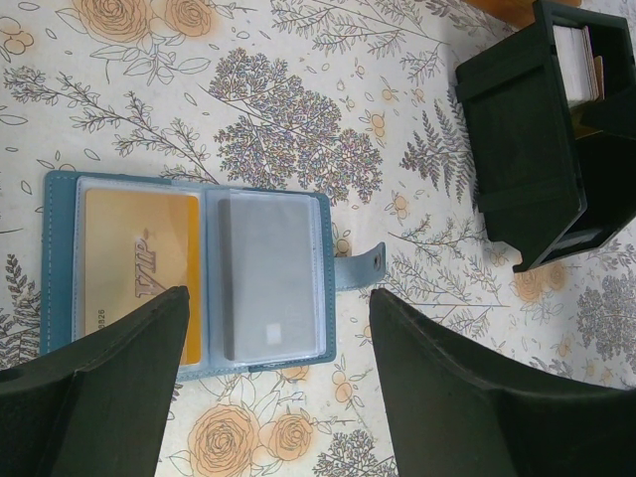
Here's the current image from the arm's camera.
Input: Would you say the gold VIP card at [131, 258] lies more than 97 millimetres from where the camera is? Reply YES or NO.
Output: YES
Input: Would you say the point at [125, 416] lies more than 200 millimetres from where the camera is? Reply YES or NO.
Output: NO
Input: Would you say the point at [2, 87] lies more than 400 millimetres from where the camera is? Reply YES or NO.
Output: NO
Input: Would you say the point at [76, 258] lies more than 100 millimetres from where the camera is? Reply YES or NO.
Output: YES
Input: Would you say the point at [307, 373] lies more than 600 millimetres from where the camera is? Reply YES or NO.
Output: NO
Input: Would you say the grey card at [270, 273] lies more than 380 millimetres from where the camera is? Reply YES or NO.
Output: NO
